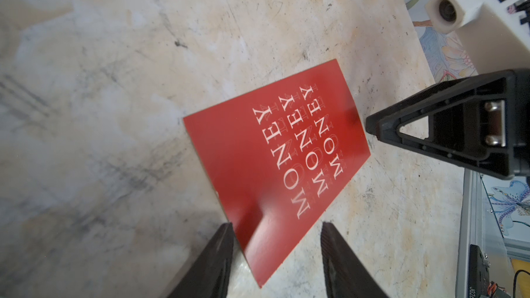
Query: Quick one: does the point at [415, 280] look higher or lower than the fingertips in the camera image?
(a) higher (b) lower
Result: b
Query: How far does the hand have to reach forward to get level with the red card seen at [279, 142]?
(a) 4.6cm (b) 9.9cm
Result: a
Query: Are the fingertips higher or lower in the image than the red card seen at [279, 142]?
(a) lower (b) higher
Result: a
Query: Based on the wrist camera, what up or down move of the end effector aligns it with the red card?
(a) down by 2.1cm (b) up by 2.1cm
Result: b
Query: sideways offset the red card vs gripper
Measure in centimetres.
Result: Right by 0.1cm.
